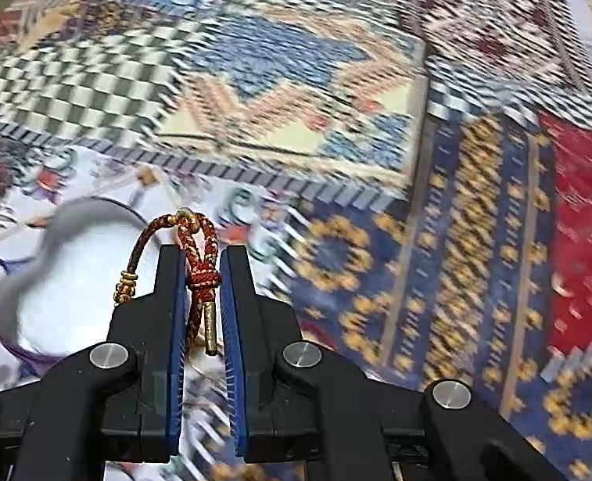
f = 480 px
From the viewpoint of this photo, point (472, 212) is 26.2 centimetres away.
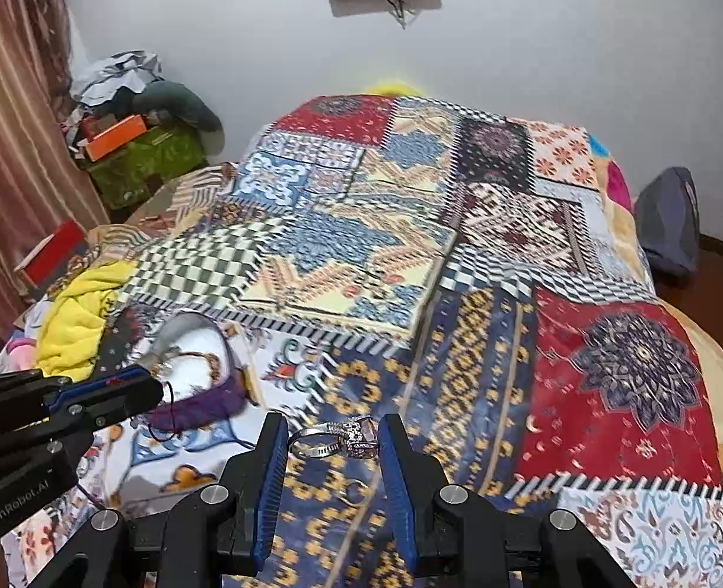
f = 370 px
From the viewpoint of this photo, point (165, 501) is 19.2 centimetres away.
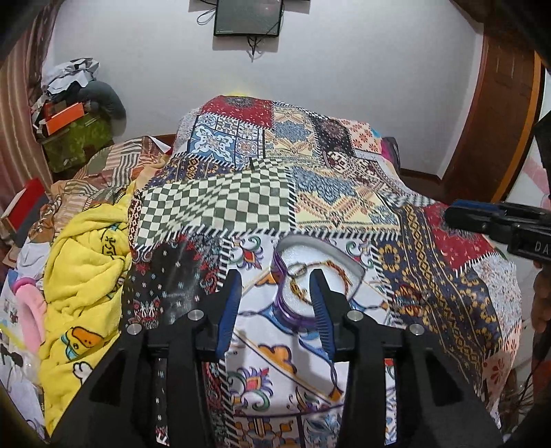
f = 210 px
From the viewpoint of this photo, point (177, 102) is 116.3 centimetres away.
